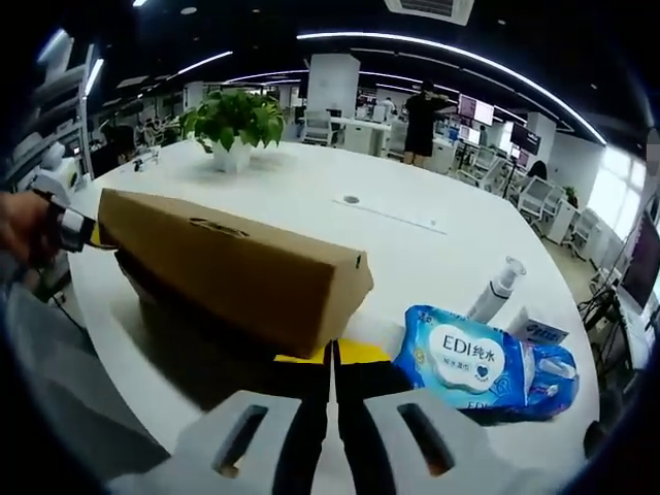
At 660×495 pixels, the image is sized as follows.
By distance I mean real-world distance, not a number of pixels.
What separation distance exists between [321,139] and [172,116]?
16.961ft

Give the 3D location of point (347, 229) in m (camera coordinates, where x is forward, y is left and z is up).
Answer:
(0.433, -0.032, 0.029)

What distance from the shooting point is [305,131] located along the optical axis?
318.6 cm

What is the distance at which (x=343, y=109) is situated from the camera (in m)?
4.717

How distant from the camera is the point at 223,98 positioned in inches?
18.95

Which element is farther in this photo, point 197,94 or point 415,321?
point 197,94

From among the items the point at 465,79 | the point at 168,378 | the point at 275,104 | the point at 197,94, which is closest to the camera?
the point at 168,378

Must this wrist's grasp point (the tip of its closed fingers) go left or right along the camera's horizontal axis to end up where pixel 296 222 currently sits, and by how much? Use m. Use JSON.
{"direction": "left", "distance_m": 0.082}

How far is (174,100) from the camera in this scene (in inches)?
162.62

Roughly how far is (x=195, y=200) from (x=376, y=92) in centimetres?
607.4

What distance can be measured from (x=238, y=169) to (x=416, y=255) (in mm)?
636

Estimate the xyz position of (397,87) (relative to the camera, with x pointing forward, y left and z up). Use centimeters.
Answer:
(461.5, -182.4, 429.8)

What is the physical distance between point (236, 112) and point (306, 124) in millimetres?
3003

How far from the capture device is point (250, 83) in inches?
187.81

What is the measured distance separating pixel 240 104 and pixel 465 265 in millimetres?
740

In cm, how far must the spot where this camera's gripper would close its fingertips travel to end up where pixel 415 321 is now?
12.9

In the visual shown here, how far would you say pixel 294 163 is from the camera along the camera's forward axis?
0.786 meters

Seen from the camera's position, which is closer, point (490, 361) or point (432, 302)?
point (490, 361)

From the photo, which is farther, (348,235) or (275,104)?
(275,104)

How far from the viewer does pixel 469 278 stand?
1.110 ft

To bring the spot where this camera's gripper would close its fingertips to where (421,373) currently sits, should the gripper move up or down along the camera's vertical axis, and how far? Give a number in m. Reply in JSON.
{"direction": "down", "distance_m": 0.069}

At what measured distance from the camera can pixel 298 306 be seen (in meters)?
0.088

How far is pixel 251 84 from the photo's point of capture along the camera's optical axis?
4791 millimetres

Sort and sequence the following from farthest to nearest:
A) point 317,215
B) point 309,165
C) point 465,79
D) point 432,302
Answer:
point 465,79
point 309,165
point 317,215
point 432,302

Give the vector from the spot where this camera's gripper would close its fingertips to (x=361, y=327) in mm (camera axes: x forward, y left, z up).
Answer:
(126, -26, -48)

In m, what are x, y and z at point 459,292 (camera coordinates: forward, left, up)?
(0.311, -0.214, -0.081)

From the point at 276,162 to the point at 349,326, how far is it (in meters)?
0.713
